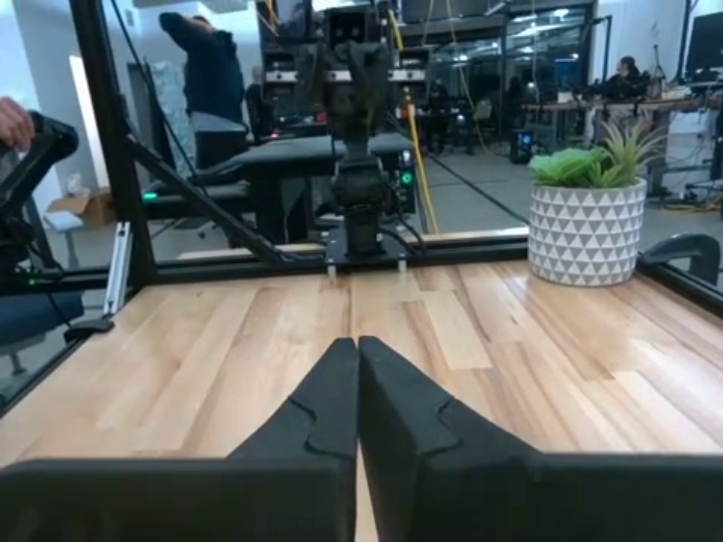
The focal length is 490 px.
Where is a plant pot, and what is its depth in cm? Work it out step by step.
Location: (583, 220)
Endpoints: (587, 190), (587, 285)
Span in the image = 285 - 190 = 95 px
Actual span ≈ 12.0 cm
Depth = focal length * actual span / span in the image = 490 * 12.0 / 95 = 61.9 cm
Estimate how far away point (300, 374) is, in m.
0.484
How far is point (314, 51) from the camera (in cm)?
49.8
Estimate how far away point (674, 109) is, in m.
4.530
